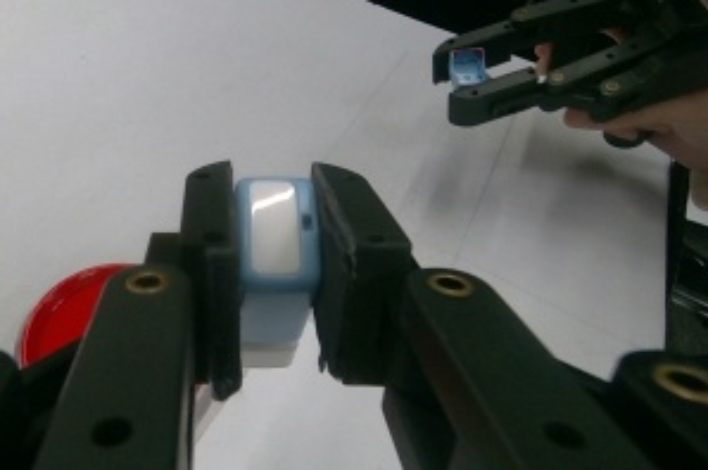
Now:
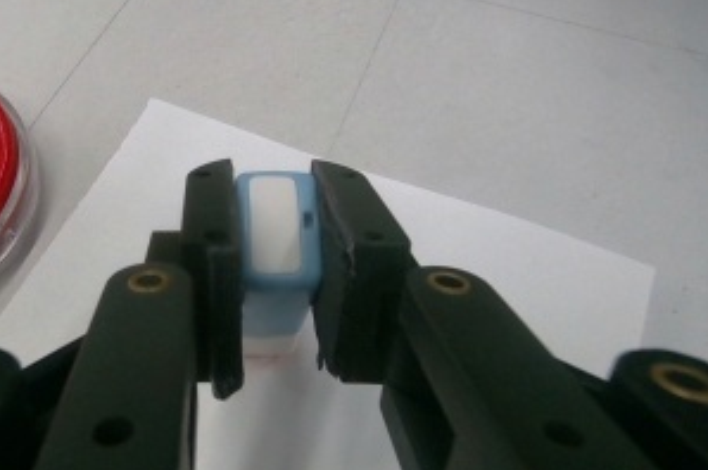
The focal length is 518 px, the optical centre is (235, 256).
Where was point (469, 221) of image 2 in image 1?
hidden
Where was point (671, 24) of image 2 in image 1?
[623, 326]
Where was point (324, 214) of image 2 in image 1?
on the gripper
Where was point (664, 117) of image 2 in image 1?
hidden
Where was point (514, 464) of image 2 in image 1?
on the gripper
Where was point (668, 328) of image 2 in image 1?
out of view
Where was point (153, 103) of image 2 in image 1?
hidden
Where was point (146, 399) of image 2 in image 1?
on the gripper
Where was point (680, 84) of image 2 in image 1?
hidden
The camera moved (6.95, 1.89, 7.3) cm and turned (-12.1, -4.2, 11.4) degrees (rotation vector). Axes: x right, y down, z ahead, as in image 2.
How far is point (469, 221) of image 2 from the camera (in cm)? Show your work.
Match in image 1: hidden, so can't triangulate
Estimated depth ≈ 14.3 cm
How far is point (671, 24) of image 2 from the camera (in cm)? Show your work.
Match in image 1: (623, 326)
Lens distortion: small
With the camera's turn undone = (623, 326) rotated by (12.1, 4.2, -11.4) degrees = (686, 130)
Shift in y = 130 - 24 = 106 px
Pixels from centre = 130 - 256 = -126 px
Depth = (focal length * move down - pixels from centre * move ahead) / shift = (518 * 1.89 - (-126) * 7.3) / 106 = (979.02 - (-919.8)) / 106 = 1898.82 / 106 = 17.9 cm
